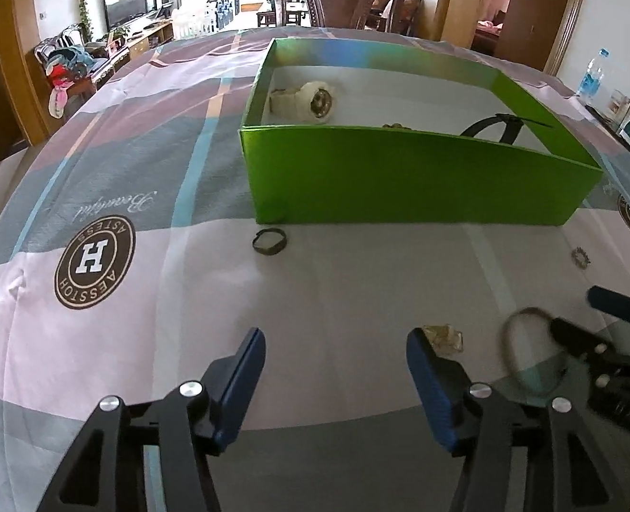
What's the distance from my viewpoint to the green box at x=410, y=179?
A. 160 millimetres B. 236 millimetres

A

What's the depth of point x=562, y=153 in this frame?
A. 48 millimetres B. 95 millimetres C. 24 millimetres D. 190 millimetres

D

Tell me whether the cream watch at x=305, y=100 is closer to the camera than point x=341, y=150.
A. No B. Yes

A

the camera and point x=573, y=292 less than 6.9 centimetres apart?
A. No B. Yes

A

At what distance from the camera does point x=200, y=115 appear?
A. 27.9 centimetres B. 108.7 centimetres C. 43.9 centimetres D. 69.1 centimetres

A

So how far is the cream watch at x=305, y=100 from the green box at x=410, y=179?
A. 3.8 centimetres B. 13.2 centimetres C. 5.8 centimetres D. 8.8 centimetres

B

